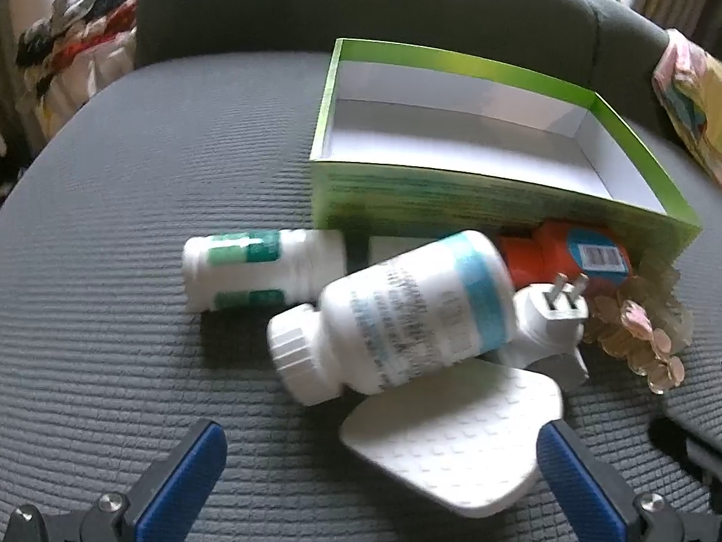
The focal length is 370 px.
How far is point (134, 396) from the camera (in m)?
0.158
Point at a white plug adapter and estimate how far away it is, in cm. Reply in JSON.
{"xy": [551, 322], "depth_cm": 15.5}
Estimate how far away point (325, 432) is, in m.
0.165
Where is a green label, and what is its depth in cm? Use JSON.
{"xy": [262, 247], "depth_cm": 17.3}
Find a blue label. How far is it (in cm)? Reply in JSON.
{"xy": [482, 293], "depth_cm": 13.7}
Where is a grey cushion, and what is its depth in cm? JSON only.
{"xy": [174, 177], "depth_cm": 24.5}
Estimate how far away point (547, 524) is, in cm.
15.0
